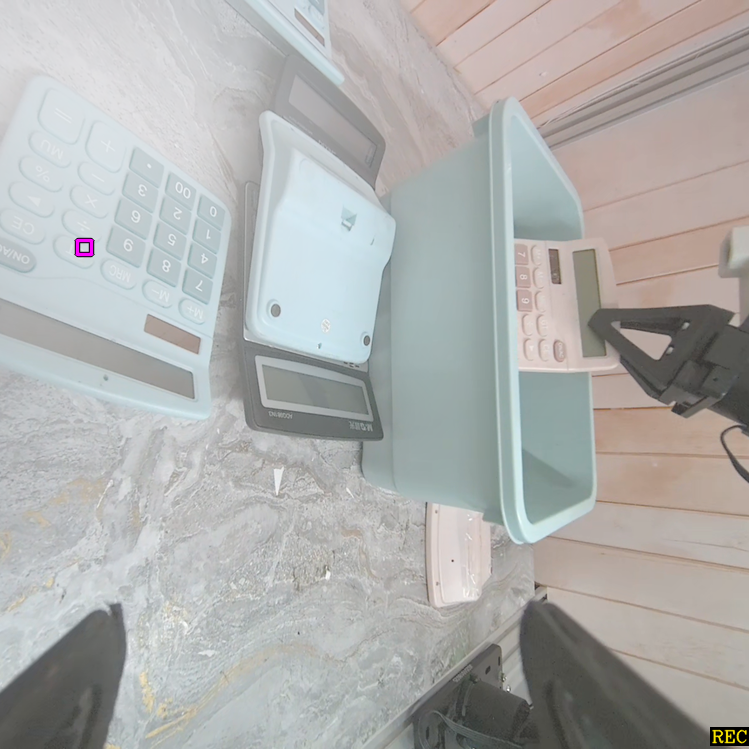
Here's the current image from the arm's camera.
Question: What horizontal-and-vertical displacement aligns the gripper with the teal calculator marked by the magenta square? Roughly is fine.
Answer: 4 inches to the left and 2 inches up in the gripper's frame.

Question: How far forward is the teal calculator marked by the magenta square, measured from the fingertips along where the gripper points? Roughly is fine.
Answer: Around 6 inches to go.

